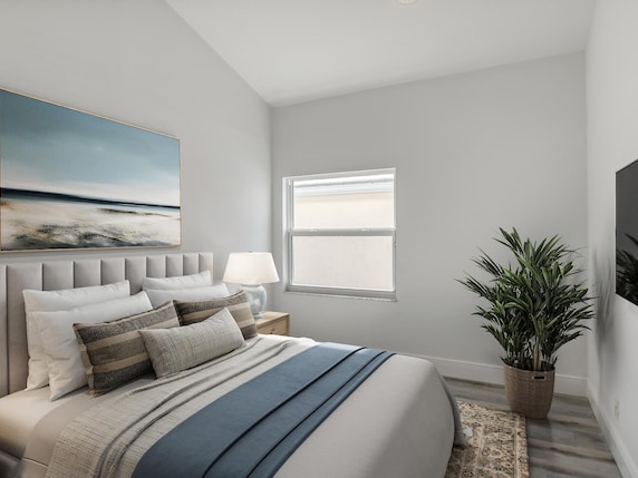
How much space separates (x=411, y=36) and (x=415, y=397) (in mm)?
2672

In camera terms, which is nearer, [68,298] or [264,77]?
[68,298]

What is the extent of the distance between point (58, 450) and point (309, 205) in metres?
3.20

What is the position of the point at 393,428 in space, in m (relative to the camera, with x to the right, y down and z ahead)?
(0.30, 0.77, 1.67)

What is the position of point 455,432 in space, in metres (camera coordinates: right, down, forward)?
(0.82, 1.17, 2.46)

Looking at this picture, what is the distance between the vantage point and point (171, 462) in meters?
1.38

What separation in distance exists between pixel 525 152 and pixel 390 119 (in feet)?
3.98

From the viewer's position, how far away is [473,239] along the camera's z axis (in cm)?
354

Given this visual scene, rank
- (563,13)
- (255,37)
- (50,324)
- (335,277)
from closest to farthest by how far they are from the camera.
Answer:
(50,324)
(563,13)
(255,37)
(335,277)

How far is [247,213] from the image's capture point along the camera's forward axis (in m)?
4.07

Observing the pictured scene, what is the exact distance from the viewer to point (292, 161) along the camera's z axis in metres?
4.36

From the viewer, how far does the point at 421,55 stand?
134 inches

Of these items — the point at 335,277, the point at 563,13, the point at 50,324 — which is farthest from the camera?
the point at 335,277

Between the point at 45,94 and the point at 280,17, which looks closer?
the point at 45,94

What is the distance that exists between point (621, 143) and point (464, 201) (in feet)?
4.64

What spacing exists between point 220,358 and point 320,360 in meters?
0.58

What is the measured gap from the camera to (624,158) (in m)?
2.18

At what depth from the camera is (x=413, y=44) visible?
329cm

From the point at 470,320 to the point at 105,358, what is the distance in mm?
2842

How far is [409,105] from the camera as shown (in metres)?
3.79

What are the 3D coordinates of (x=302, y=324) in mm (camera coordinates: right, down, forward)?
(-171, 909, 4333)

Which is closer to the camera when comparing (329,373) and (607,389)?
(329,373)

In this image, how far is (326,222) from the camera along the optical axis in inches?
170
